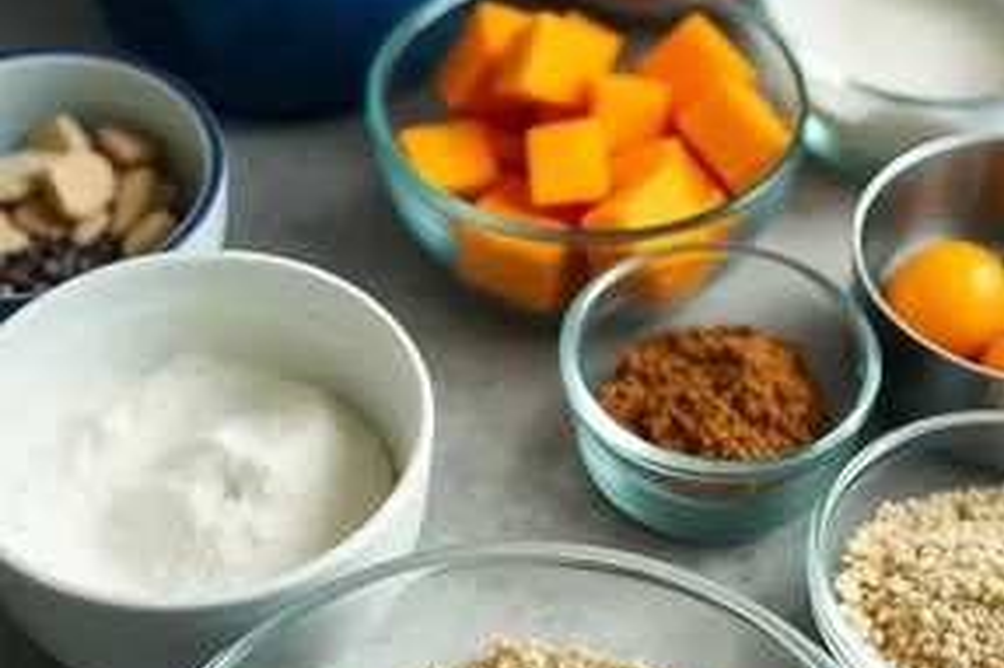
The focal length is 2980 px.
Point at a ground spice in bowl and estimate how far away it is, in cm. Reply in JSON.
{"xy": [718, 393], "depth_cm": 92.8}
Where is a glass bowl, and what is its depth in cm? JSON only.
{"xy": [449, 638], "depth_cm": 87.2}
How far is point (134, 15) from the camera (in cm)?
102.5
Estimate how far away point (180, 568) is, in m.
0.859
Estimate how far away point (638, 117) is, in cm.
98.3
